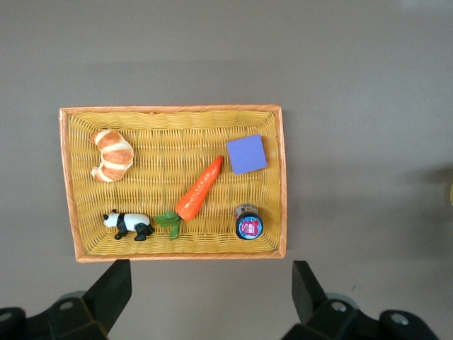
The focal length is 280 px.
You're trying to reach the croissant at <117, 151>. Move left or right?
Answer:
Left
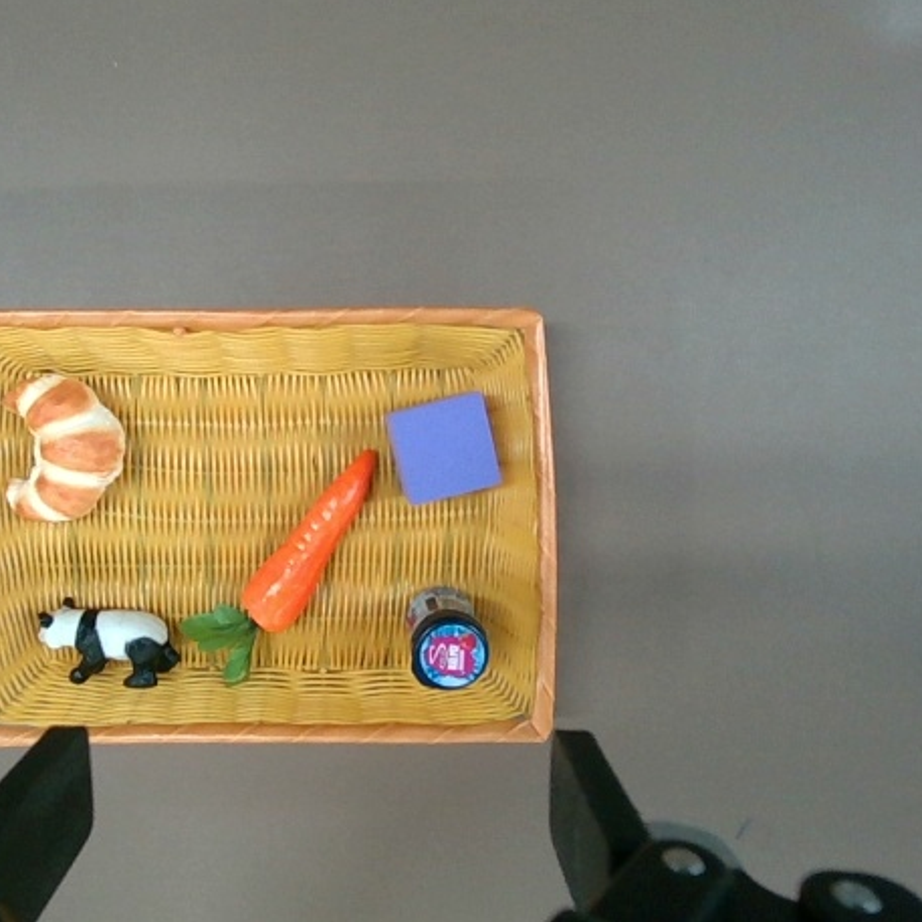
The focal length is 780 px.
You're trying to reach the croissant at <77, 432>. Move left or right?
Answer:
Left
